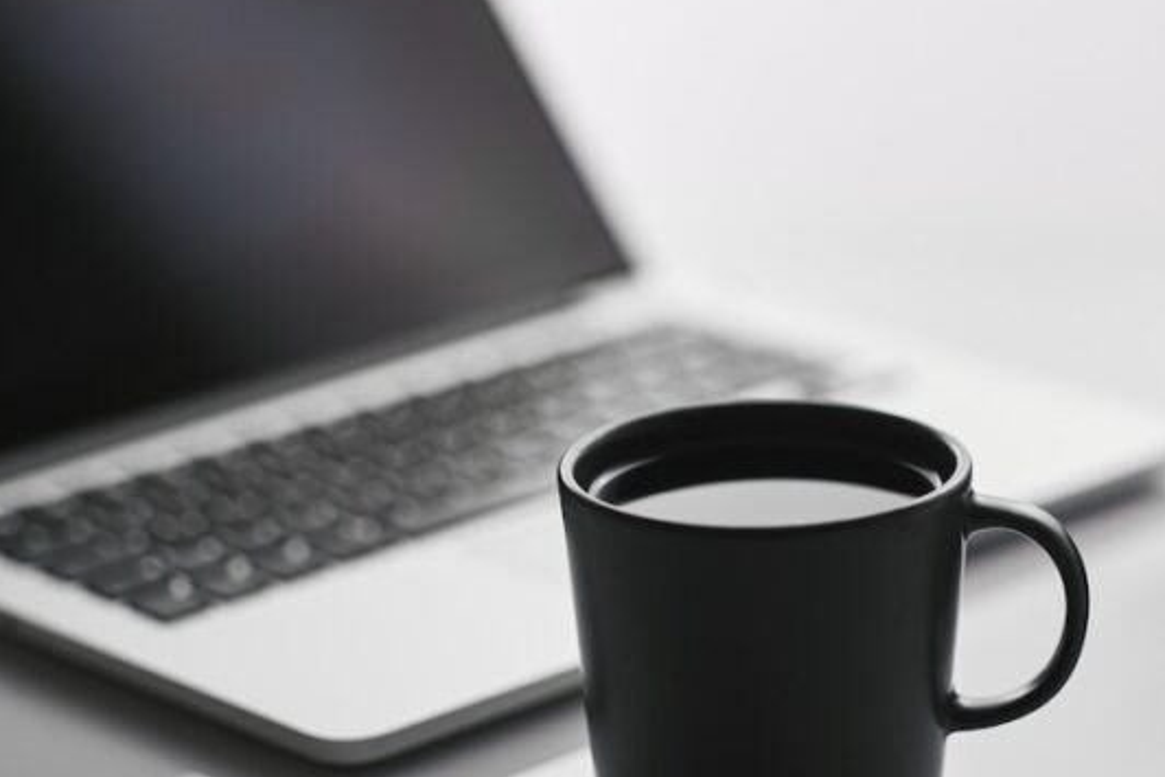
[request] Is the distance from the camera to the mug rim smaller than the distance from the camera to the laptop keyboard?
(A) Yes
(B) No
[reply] A
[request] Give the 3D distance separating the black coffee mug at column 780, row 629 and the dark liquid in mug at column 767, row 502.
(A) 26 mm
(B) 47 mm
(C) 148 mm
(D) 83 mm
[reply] B
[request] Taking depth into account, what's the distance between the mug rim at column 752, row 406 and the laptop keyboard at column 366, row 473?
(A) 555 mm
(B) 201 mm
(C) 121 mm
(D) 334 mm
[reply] B
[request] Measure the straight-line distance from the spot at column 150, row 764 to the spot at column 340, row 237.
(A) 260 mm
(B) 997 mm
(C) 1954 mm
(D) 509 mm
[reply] A
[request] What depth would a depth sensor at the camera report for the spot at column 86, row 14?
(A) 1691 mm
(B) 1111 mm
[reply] B
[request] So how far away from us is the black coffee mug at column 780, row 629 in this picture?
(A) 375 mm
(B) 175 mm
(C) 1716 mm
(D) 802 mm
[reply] D
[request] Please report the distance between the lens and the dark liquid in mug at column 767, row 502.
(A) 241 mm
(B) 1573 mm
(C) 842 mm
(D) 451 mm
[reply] C
